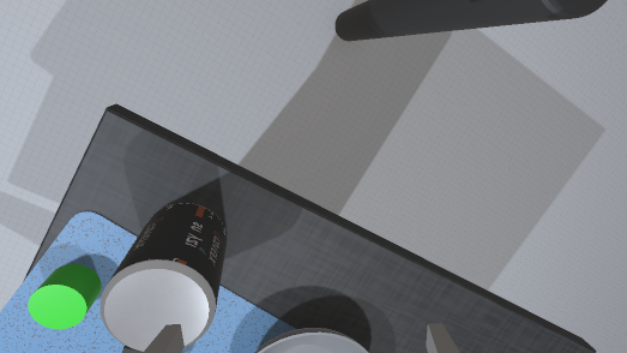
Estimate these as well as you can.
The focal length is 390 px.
[request] If the hand keeps moving straight where it points, how far until the fingertips are level with the can @ (167, 277)?
[reply] 0.128 m
[request] Along the approach axis only, how far from the fingertips to the cylinder @ (65, 297)?
[reply] 0.182 m
[request] How far in front of the end effector tip, along its axis, is the spot at pixel (148, 264)?
[reply] 0.128 m
[request] Give the lateral move that would center the gripper on the cylinder @ (65, 297).
[reply] Left by 0.218 m
